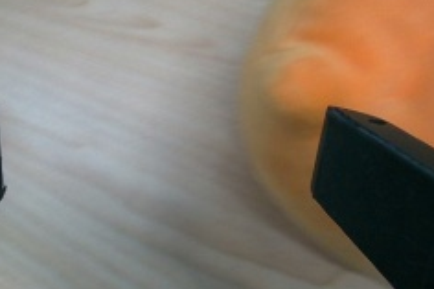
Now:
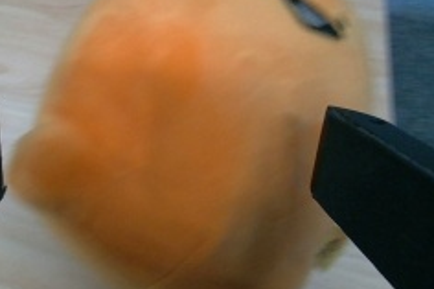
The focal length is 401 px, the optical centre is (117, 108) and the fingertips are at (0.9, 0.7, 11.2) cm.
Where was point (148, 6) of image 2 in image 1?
out of view
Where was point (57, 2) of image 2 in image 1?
out of view
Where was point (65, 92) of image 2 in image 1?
[320, 19]
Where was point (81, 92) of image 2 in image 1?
[343, 19]
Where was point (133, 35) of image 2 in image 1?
out of view
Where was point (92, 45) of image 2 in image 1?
out of view
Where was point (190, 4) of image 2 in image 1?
out of view
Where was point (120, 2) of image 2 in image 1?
out of view
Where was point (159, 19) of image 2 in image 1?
out of view
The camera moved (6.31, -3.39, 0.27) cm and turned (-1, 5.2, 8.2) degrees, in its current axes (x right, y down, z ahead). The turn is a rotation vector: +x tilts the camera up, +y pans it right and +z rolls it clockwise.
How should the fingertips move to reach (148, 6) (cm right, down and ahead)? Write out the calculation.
Match in image 1: out of view, so can't triangulate
Estimated depth: about 12.3 cm
Right of the camera = (x - centre x) * depth / focal length = (148 - 117) * 12.3 / 401 = 1.0 cm
Down from the camera = (y - centre y) * depth / focal length = (6 - 108) * 12.3 / 401 = -3.1 cm
From the fingertips = (right, down, depth) - fingertips = (1.0, -3.1, 12.3) - (0.9, 0.7, 11.2) = (0.1, -3.8, 1.1) cm
Is that point where the fingertips would close? no
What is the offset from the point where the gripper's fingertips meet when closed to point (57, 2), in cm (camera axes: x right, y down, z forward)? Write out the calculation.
Match in image 1: out of view, so can't triangulate
Estimated depth: about 27.7 cm
Right of the camera = (x - centre x) * depth / focal length = (57 - 117) * 27.7 / 401 = -4.1 cm
Down from the camera = (y - centre y) * depth / focal length = (2 - 108) * 27.7 / 401 = -7.3 cm
From the fingertips = (right, down, depth) - fingertips = (-4.1, -7.3, 27.7) - (0.9, 0.7, 11.2) = (-5.0, -8.0, 16.5) cm
Is that point where the fingertips would close? no
